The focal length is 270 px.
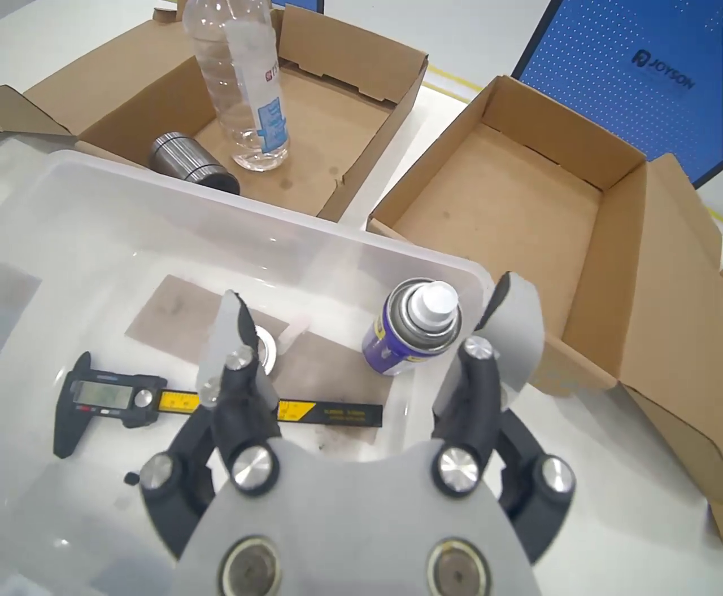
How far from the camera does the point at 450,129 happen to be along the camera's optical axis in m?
0.276

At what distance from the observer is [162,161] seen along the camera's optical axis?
22.8 cm

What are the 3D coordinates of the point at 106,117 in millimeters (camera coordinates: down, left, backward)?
(-149, 224, -219)

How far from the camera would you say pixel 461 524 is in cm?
4.9

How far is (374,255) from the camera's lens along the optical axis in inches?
6.58

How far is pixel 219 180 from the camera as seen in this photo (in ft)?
0.760

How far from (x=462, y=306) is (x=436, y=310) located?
0.044 metres

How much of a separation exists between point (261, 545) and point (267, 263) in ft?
0.641

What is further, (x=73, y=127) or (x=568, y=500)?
(x=73, y=127)

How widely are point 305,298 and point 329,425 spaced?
0.340ft

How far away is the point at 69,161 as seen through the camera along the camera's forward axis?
15.6cm

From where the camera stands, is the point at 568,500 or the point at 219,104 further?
the point at 219,104

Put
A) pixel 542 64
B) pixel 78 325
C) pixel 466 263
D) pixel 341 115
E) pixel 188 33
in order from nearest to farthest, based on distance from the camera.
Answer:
pixel 466 263
pixel 188 33
pixel 78 325
pixel 341 115
pixel 542 64

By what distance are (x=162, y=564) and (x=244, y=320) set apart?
0.191 m

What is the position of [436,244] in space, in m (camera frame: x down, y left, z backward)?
(-0.044, -0.080, -0.283)

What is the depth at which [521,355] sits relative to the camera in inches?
3.34

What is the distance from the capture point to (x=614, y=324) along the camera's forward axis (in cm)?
20.8

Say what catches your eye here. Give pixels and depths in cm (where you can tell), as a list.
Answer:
- clear plastic bin [282,225]
- blue spray can [414,332]: 13.7 cm
